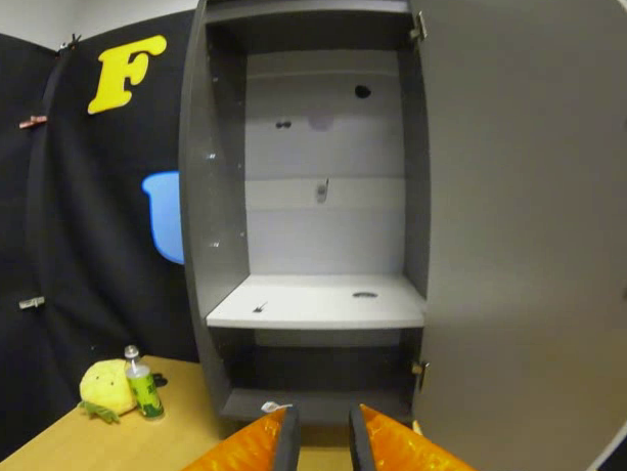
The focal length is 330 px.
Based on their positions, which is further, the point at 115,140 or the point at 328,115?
the point at 115,140

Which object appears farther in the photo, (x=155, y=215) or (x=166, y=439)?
(x=155, y=215)

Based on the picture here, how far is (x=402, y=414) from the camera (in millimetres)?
449

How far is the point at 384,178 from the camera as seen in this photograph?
2.255 feet

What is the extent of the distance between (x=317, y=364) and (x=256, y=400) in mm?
174

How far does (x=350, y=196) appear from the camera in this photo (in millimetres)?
698

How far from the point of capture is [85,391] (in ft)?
1.759

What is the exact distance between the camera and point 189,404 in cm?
64.2

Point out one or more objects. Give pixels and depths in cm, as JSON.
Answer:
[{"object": "table", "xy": [102, 466], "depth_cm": 38.5}, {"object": "grey shoe cabinet", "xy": [212, 195], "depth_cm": 50.7}, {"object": "small green-labelled bottle", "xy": [141, 385], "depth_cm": 53.8}, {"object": "pale shelf", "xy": [317, 302], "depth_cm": 52.7}]

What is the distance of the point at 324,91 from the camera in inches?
26.49

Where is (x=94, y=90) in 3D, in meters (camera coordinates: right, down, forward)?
(-0.694, -0.552, 0.804)

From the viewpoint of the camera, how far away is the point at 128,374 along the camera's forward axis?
540 mm

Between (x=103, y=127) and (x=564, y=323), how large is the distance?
111.6cm

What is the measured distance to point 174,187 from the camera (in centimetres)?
82.6

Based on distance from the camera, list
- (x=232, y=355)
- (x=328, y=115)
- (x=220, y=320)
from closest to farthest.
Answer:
(x=220, y=320), (x=232, y=355), (x=328, y=115)

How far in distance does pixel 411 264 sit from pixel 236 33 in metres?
0.632

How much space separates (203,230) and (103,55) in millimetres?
945

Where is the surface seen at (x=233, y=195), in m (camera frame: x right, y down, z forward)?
(-0.147, -0.088, 0.606)
